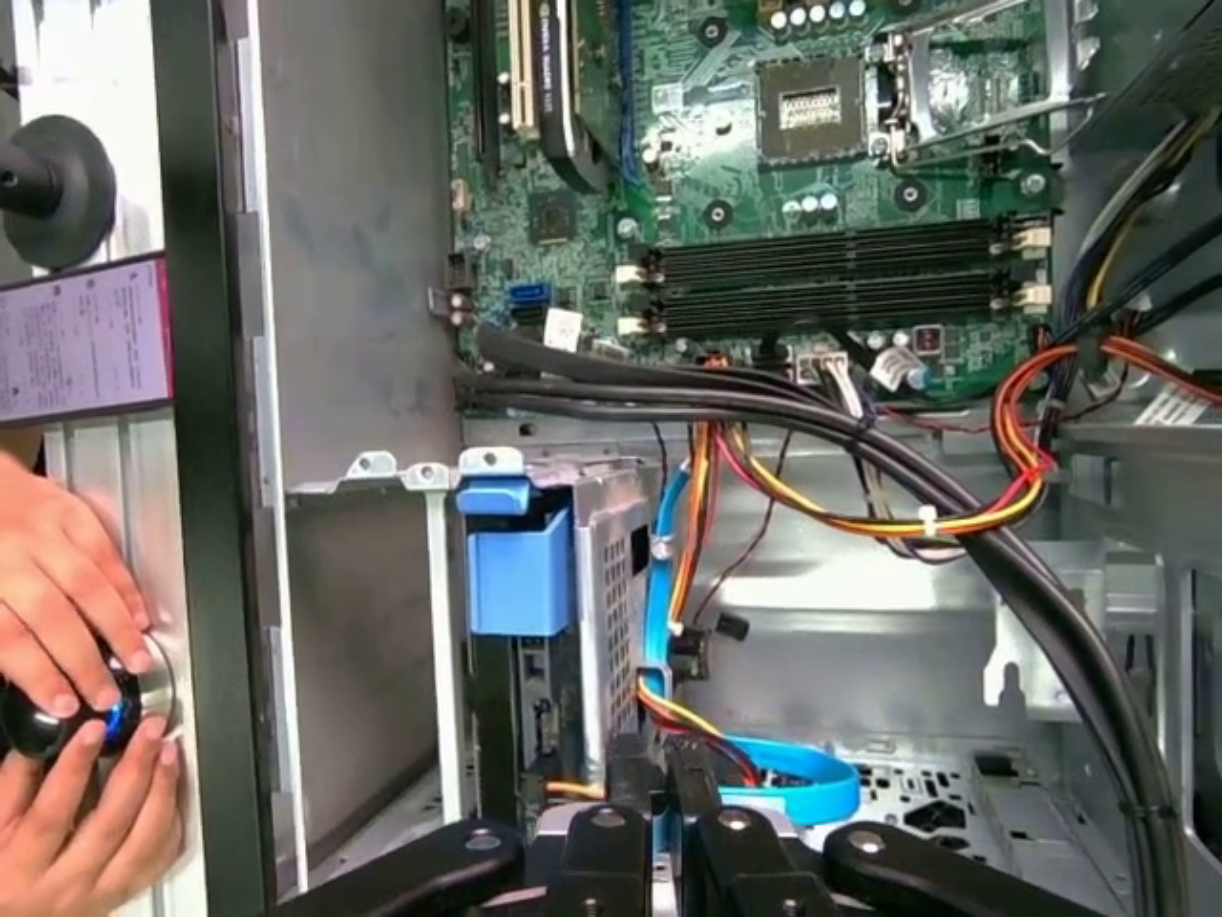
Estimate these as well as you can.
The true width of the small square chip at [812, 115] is 1.6 inches.
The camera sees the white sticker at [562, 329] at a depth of 10.3 inches.
